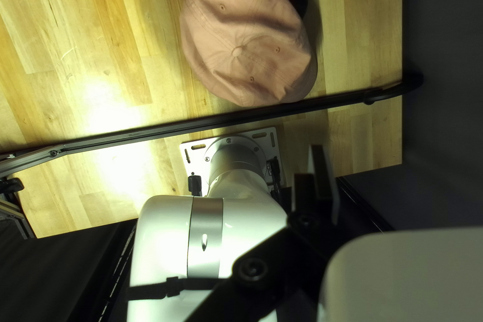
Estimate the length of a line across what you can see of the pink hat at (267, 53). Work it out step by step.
Actual size ≈ 19.1 cm
Edges: (184, 53), (314, 53)
Size in the image = 314 − 184 = 130 px
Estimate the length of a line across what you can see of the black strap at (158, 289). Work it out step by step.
Actual size ≈ 9.7 cm
Edges: (127, 295), (217, 278)
Size in the image = √((217 − 127)² + (295 − 278)²) = 92 px
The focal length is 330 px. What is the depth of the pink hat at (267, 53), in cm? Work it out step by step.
Depth = focal length × actual size ÷ size in the image = 330 × 19.1 ÷ 130 = 48.5 cm
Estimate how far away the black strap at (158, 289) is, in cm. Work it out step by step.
Depth = focal length × actual size ÷ size in the image = 330 × 9.7 ÷ 92 = 34.8 cm
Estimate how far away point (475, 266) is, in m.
0.068
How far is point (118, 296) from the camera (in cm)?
110.4
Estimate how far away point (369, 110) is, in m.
0.677
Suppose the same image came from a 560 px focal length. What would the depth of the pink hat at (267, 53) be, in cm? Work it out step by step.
Depth = focal length × actual size ÷ size in the image = 560 × 19.1 ÷ 130 = 82.3 cm
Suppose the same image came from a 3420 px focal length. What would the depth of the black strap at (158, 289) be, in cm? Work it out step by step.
Depth = focal length × actual size ÷ size in the image = 3420 × 9.7 ÷ 92 = 360.6 cm
